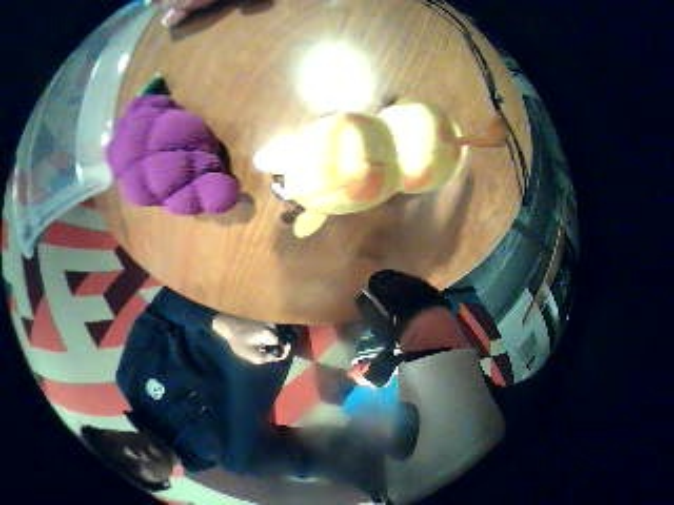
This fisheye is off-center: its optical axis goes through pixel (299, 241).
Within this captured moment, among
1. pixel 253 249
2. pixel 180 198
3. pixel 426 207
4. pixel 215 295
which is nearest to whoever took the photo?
pixel 180 198

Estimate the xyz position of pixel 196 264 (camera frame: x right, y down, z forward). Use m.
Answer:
(-0.118, 0.026, 0.170)

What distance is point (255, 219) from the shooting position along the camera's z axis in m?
0.132

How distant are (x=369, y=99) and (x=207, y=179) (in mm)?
110

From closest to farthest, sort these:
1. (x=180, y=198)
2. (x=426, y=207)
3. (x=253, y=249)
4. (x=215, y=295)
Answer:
(x=180, y=198) → (x=426, y=207) → (x=253, y=249) → (x=215, y=295)

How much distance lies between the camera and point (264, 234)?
138mm

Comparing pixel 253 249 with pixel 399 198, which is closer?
pixel 399 198

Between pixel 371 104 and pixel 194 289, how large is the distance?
0.885 ft

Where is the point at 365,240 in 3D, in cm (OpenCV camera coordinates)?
(5.4, -0.1, 12.8)

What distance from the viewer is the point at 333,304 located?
6.64 inches

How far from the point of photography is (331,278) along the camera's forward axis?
5.97 inches

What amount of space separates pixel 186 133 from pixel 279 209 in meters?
0.082

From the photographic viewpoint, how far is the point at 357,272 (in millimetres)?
144

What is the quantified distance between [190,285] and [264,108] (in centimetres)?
22.0

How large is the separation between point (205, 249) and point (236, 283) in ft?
0.167

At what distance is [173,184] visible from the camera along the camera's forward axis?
67 mm

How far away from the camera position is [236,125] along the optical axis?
0.096m

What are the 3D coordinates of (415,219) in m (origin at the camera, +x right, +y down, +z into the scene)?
(0.092, -0.017, 0.111)

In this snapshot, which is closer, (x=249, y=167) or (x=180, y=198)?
(x=180, y=198)

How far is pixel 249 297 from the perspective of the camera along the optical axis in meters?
0.183

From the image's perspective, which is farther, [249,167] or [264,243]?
[264,243]

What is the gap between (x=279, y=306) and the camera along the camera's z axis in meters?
0.182

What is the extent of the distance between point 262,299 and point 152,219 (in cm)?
16.3
